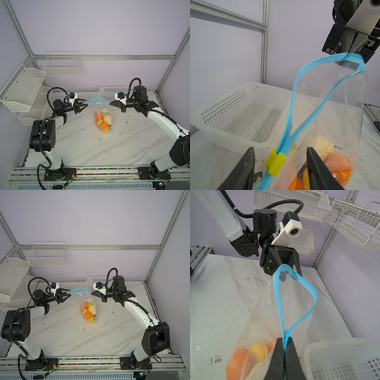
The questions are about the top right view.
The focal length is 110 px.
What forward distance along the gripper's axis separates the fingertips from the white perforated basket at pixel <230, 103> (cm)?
33.8
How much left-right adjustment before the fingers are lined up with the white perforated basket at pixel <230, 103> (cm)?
21.6 to the left
